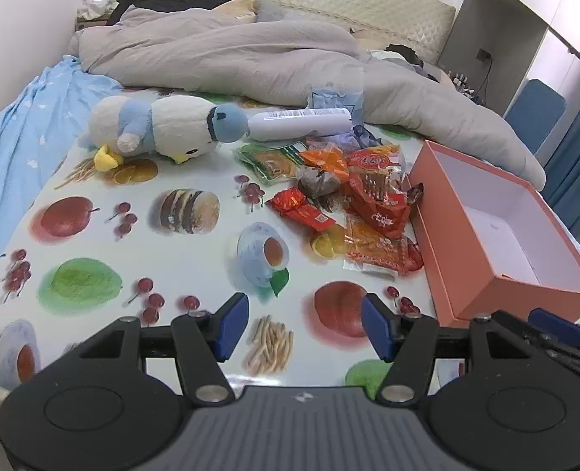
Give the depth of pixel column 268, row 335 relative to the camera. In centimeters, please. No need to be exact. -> From the viewpoint of this photo, pixel column 268, row 335 is 33cm away.
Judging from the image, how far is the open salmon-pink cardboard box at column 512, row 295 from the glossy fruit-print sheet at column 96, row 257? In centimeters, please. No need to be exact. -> The direct distance between the open salmon-pink cardboard box at column 512, row 295 and the glossy fruit-print sheet at column 96, row 257 works out to 52cm.
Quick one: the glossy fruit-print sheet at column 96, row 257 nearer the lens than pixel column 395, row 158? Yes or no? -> Yes
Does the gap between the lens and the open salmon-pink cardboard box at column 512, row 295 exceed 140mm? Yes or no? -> Yes
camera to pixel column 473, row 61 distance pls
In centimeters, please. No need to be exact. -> The depth of pixel column 473, row 61 is 172cm.
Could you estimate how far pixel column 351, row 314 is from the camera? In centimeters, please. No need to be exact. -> Seen from the camera, pixel column 351, row 314 lies at a depth of 37cm.
